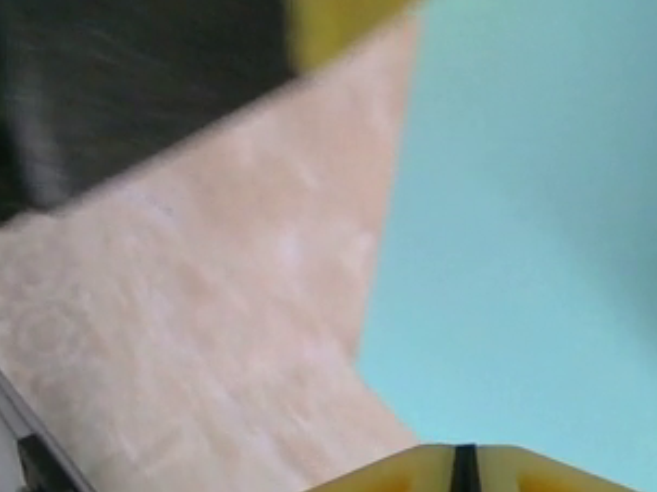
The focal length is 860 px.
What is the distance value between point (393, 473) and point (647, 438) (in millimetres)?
55

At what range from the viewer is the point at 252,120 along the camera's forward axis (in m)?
0.198

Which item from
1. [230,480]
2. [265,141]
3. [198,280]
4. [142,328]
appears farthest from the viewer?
[142,328]

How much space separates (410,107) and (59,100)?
0.066 meters

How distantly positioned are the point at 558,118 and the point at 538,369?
0.043m

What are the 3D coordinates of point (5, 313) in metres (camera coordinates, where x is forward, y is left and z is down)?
(0.519, 0.179, 0.036)

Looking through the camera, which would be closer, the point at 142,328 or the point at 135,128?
the point at 135,128

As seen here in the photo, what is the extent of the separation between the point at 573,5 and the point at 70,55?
0.063 m

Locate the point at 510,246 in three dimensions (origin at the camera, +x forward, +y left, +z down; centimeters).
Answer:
(13.5, -2.9, 0.0)

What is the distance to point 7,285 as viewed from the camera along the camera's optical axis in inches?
19.32

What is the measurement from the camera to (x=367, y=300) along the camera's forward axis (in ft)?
0.582

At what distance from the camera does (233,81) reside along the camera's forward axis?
97 millimetres

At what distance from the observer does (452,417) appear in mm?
163

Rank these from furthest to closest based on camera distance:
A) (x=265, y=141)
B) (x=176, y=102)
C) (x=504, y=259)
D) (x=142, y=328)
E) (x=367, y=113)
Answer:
(x=142, y=328)
(x=265, y=141)
(x=367, y=113)
(x=504, y=259)
(x=176, y=102)

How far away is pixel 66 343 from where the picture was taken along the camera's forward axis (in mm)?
413

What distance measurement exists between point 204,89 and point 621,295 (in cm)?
6.4

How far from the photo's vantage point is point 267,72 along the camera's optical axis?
97 mm

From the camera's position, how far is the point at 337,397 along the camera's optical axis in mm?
201

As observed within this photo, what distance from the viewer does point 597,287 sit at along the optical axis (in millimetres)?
121

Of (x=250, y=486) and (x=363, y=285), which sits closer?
(x=363, y=285)

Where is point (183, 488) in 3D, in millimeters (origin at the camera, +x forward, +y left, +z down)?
(322, 50, 85)

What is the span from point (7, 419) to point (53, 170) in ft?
1.864

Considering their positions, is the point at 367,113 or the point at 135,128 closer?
the point at 135,128
